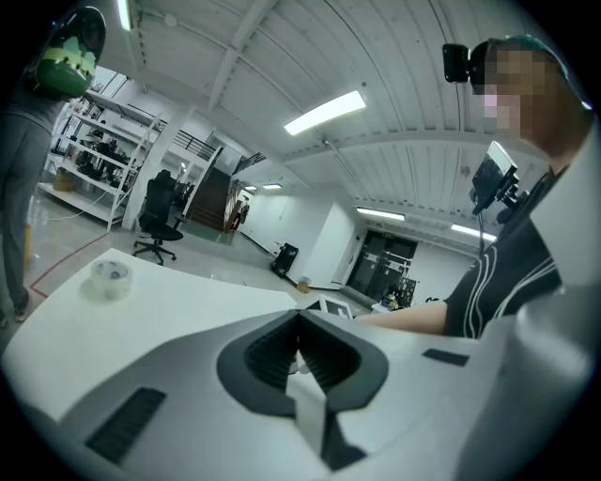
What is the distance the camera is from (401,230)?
10.637 feet

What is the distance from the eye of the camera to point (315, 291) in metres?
3.131

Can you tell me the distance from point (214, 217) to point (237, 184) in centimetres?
149.7

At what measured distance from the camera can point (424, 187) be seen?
1662mm

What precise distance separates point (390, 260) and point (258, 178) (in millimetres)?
4712

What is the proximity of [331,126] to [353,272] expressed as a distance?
3668 millimetres

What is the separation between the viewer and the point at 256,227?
14.769 ft

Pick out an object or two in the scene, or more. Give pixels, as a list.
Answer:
- roll (111, 277)

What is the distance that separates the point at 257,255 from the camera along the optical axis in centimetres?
314.4

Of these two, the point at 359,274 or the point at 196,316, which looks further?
the point at 359,274

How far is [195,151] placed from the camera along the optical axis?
14.916 ft

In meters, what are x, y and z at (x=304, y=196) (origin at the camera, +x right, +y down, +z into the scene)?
(0.132, -1.103, 3.524)

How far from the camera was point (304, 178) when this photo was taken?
10.815ft

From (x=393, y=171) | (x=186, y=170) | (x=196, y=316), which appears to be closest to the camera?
(x=196, y=316)

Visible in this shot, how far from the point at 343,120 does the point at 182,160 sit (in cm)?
628.1

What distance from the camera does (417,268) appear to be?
2945 millimetres

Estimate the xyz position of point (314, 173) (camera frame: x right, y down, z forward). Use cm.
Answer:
(31.5, -144.4, 288.8)

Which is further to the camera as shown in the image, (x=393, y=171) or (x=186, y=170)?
(x=186, y=170)
